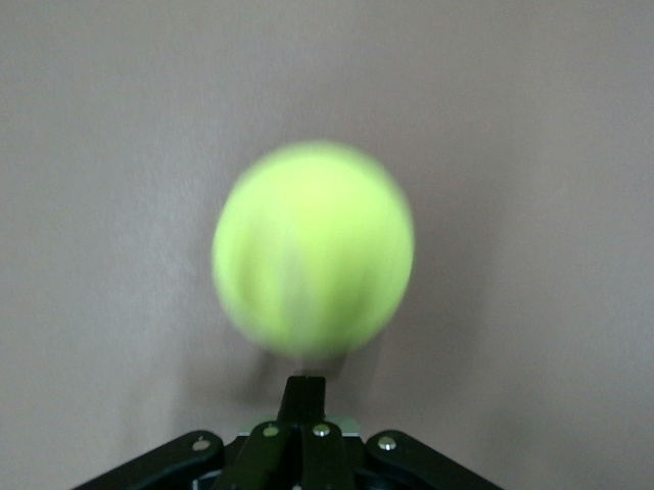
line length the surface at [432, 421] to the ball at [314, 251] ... 8.8 cm.
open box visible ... No.
